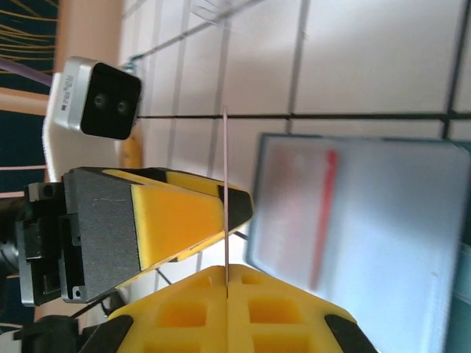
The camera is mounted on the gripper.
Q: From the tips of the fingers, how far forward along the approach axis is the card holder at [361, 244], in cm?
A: around 5.4 centimetres
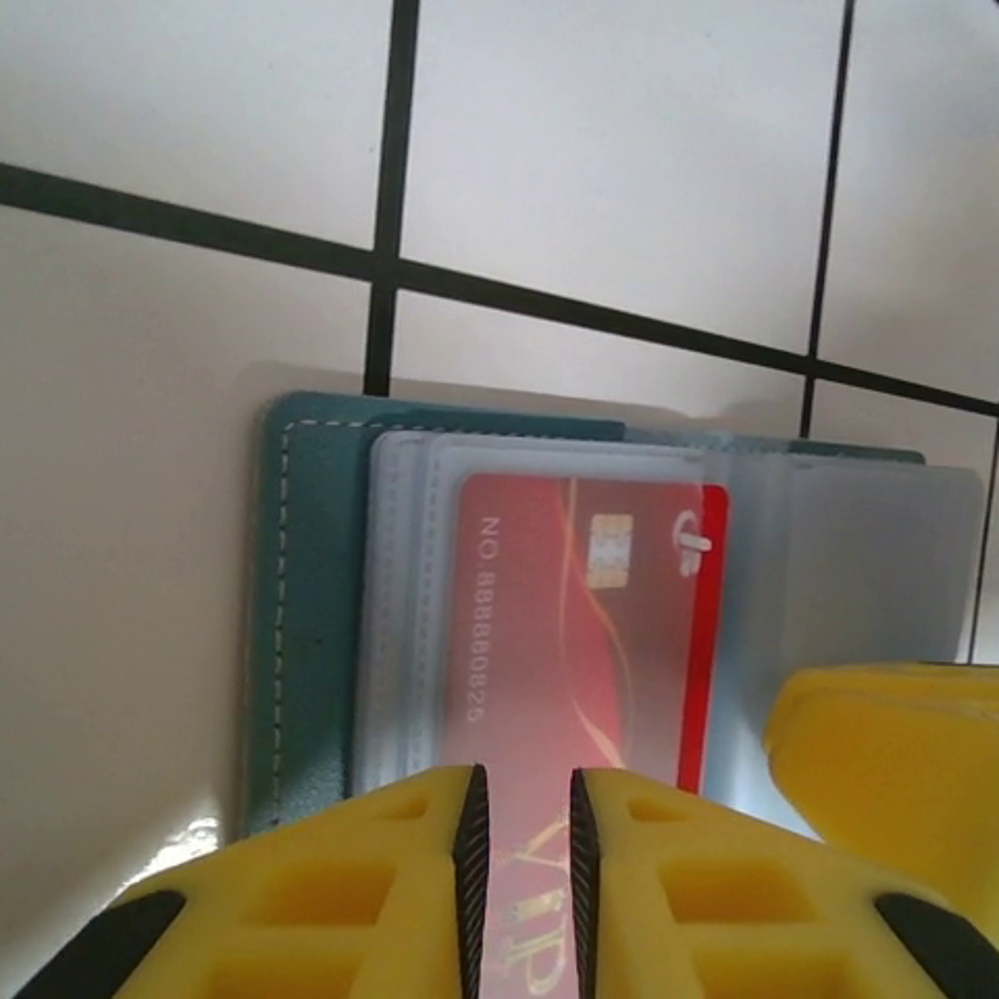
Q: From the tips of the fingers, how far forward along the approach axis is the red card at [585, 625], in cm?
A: around 2.9 centimetres
